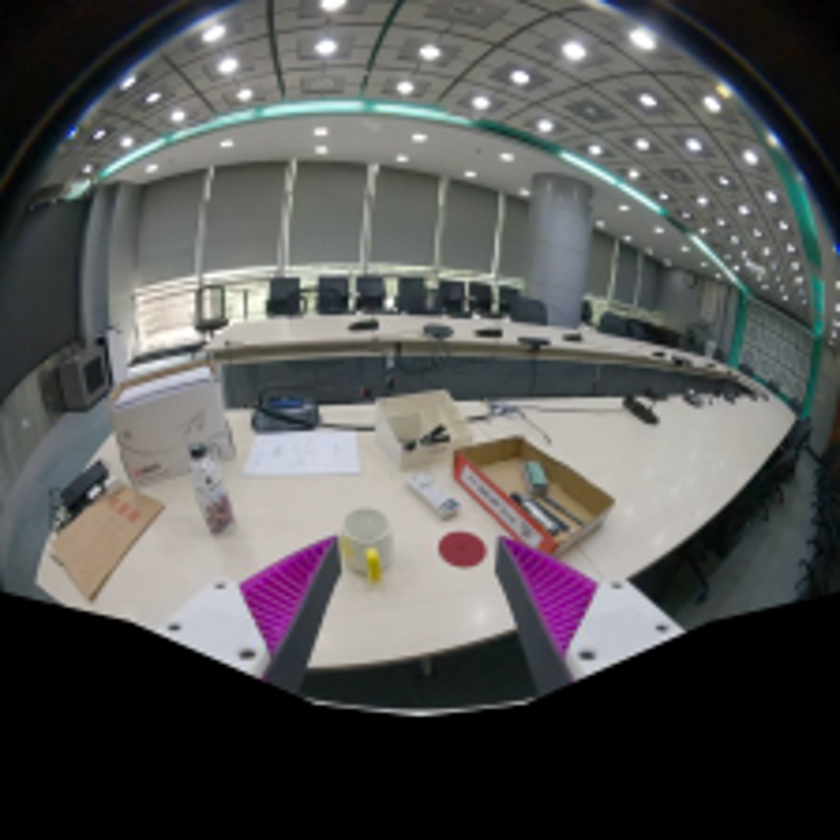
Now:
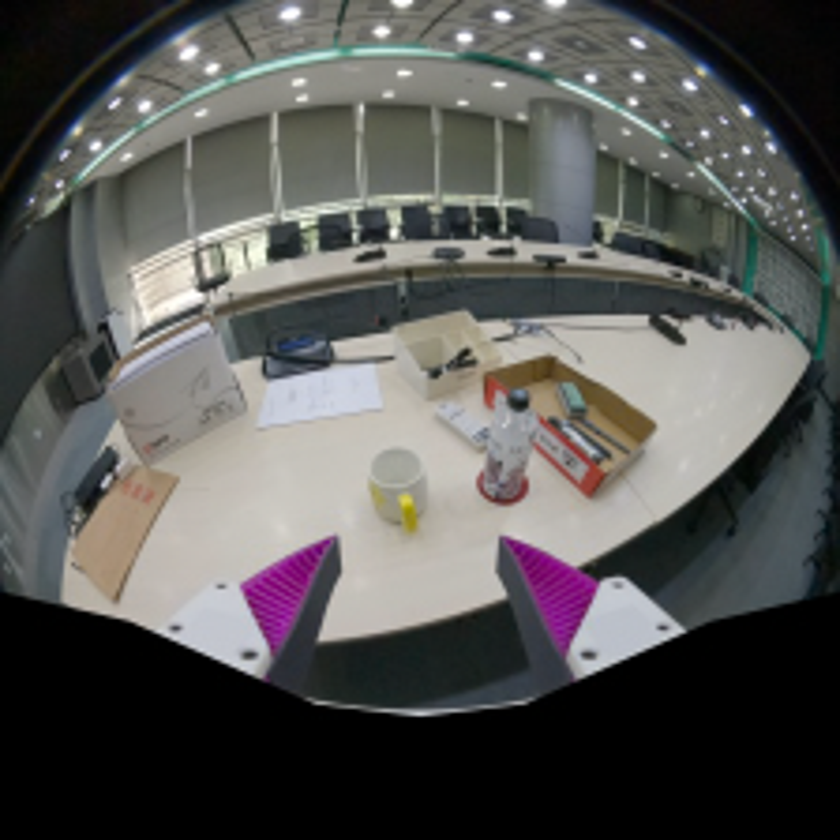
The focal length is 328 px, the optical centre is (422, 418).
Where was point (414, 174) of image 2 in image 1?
[415, 244]
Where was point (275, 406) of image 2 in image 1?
[261, 458]
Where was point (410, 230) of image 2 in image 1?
[405, 302]
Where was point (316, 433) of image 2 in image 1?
[297, 487]
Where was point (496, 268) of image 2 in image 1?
[482, 348]
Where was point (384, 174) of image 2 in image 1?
[387, 241]
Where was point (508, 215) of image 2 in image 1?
[500, 294]
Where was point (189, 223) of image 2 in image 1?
[196, 259]
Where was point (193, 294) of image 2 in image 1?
[190, 332]
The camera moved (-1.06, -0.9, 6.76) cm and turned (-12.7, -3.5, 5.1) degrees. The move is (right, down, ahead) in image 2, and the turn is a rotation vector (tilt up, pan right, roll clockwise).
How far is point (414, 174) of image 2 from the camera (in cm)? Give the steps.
Same point in image 1: (415, 244)
Lens distortion: too large to triangulate
Estimated depth ≈ 446.0 cm
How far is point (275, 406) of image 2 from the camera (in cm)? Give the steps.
Same point in image 1: (261, 458)
Lens distortion: too large to triangulate
Estimated depth ≈ 73.3 cm
